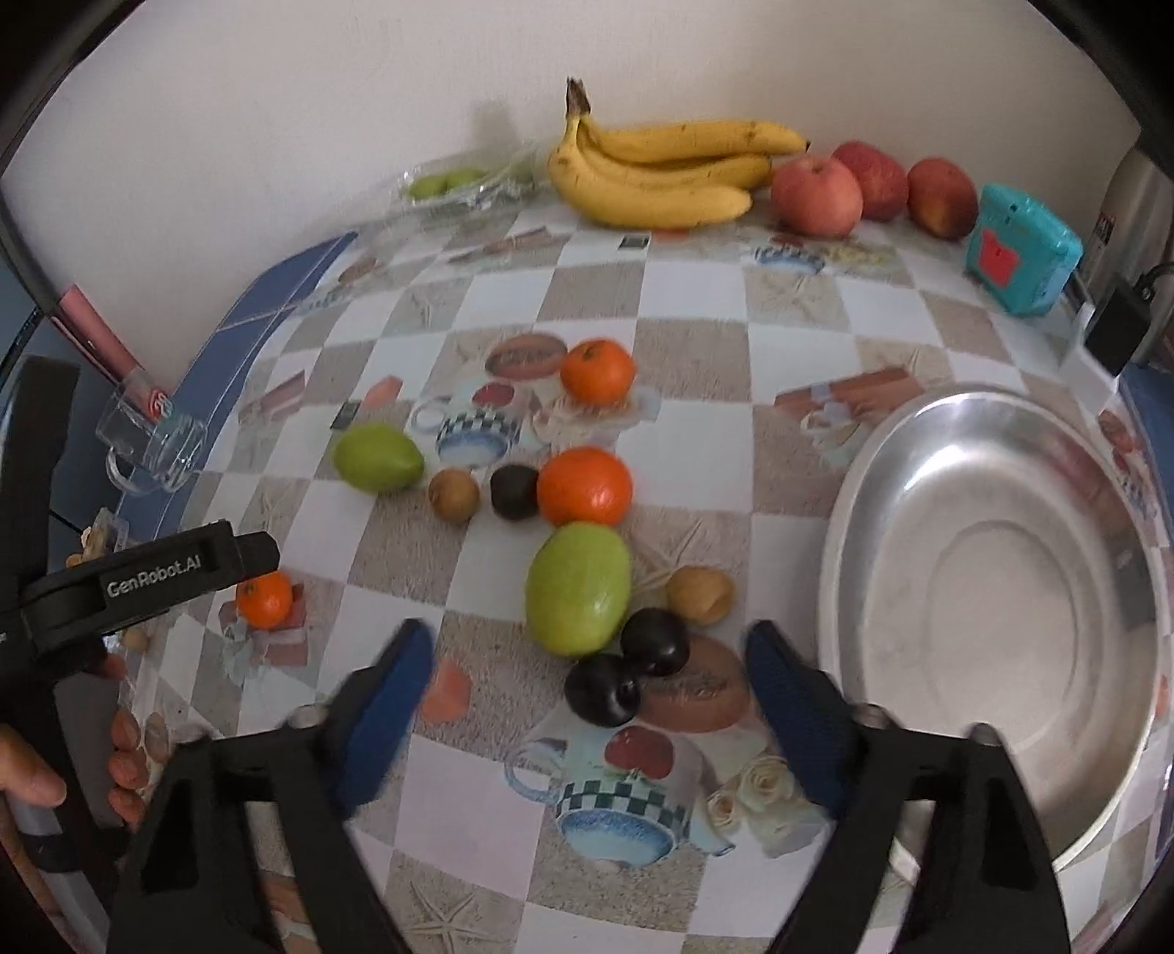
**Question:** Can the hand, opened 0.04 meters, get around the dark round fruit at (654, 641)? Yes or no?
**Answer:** Yes

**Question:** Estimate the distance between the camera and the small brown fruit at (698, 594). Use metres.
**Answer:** 0.157

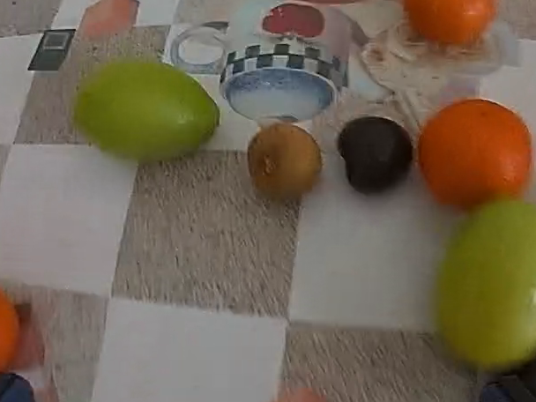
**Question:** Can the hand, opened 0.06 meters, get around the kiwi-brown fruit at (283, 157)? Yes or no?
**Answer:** Yes

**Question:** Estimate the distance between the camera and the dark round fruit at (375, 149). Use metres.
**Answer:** 0.178

